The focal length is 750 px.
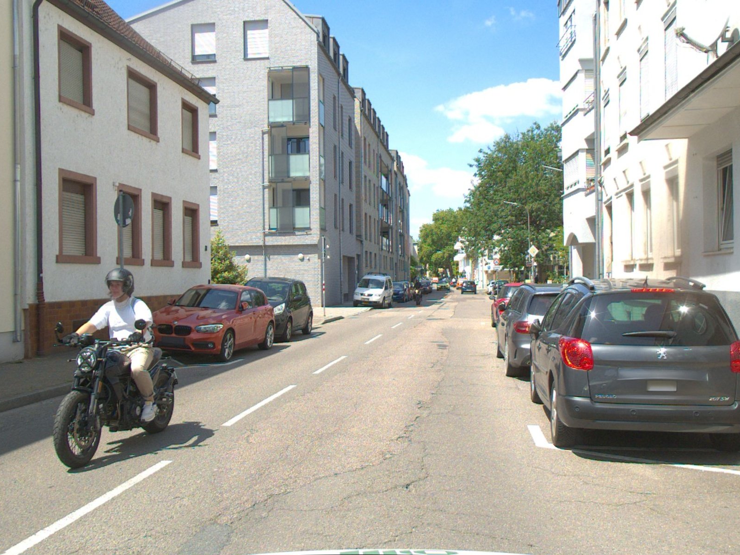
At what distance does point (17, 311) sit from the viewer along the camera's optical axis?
1364cm

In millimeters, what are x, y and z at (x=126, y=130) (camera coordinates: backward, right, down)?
(-17939, -5895, -3377)

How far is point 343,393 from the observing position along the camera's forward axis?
9.48 meters

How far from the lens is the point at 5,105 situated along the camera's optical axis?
1346cm

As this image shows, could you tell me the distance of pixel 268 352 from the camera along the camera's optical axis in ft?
52.7

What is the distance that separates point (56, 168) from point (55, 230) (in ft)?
3.91

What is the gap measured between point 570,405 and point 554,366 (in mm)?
353

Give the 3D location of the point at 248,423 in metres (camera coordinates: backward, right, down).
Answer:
(-7.55, -1.23, 1.41)

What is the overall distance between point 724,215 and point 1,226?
13.3 metres

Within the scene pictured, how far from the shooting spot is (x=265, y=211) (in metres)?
40.8

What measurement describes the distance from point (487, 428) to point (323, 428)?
1638 mm

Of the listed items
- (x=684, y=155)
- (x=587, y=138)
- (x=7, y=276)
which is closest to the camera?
(x=7, y=276)

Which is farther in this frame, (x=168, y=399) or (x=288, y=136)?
(x=288, y=136)

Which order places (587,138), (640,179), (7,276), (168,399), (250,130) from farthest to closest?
(250,130)
(587,138)
(640,179)
(7,276)
(168,399)

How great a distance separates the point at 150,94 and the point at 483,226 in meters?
62.9

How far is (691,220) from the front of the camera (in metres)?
15.2

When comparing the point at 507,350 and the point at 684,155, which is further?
the point at 684,155

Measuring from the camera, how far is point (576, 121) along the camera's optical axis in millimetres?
27958

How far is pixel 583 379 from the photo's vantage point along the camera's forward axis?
6393 mm

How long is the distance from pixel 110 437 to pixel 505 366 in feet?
25.9

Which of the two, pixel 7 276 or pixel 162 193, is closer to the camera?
pixel 7 276

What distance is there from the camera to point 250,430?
7.23 m

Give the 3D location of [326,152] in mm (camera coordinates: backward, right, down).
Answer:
(-42620, -2473, -6811)
